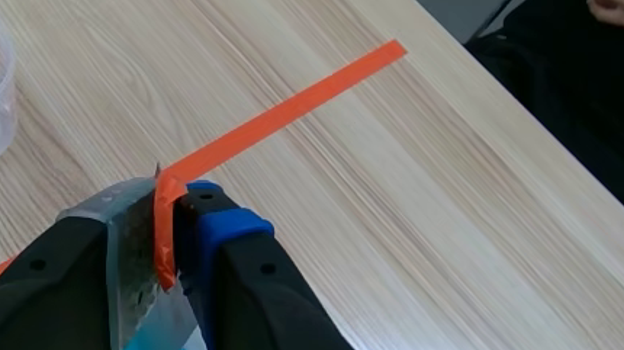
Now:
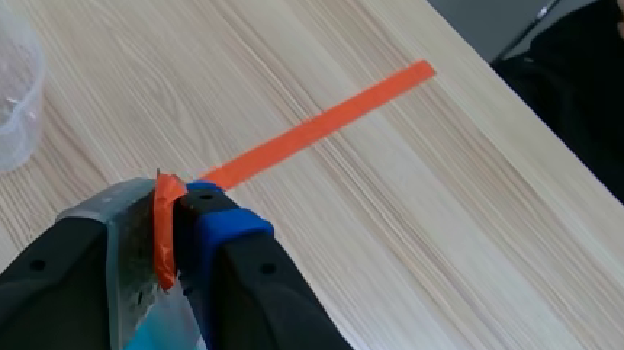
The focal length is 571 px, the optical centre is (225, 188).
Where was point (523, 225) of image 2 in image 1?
[495, 198]
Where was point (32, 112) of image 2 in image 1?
[6, 104]
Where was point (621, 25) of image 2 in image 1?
[590, 0]
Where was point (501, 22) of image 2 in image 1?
[476, 1]
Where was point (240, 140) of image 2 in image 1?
[214, 125]
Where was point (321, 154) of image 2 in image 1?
[294, 135]
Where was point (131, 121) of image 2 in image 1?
[106, 110]
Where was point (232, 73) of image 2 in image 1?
[205, 59]
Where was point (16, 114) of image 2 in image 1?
out of view
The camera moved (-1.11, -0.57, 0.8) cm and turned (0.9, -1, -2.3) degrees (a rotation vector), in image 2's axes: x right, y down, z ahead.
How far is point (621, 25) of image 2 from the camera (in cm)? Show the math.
Match in image 1: (590, 0)
Lens distortion: too large to triangulate
Depth ~ 71.8 cm
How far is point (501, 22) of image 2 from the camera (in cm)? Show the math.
Match in image 1: (476, 1)
Lens distortion: small
Without the rotation = (476, 1) rotated by (-0.9, 1, 2.3) degrees = (494, 20)
Disparity in x = 494 - 501 = -7 px, too small to triangulate
Depth ~ 108.5 cm
